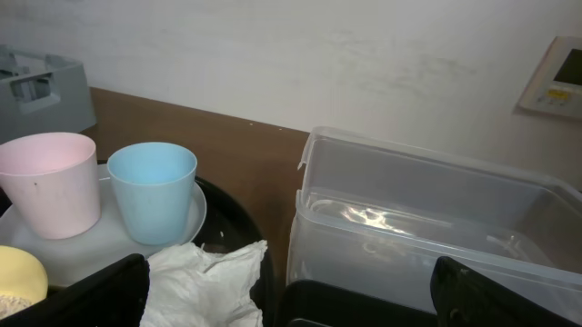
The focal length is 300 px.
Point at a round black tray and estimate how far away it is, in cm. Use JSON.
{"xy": [229, 232], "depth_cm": 33.6}
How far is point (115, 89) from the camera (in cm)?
65.1
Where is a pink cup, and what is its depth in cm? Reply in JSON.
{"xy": [49, 178], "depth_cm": 23.7}
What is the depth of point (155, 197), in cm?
24.9
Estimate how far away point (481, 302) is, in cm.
7.1
